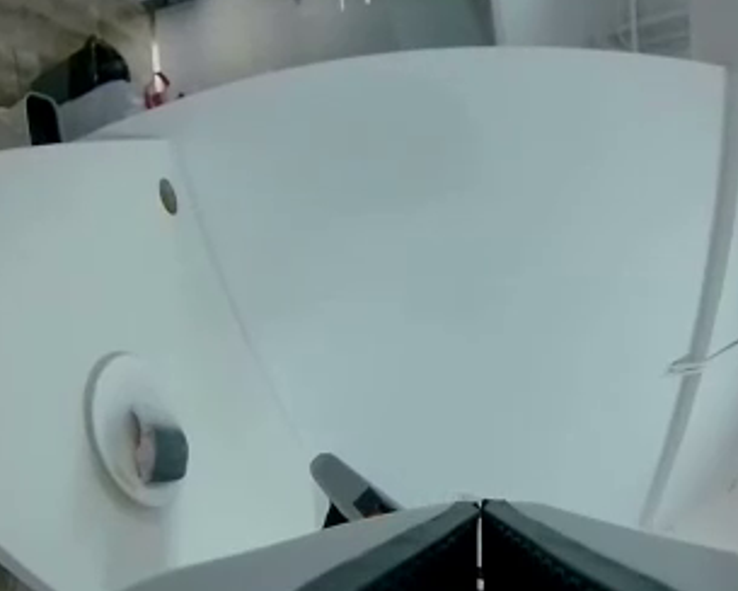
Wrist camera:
Measured from the camera, is the spot at pixel <417, 308> farther than the spot at pixel <538, 492>?
Answer: No
Tell me the distance from the viewpoint to the spot at pixel <175, 202>. Report lengths in cm. Leave out the unit.
Answer: 65.2
Need the farther of the spot at pixel <267, 333> and the spot at pixel <613, 386> from the camera.
Answer: spot at pixel <613, 386>
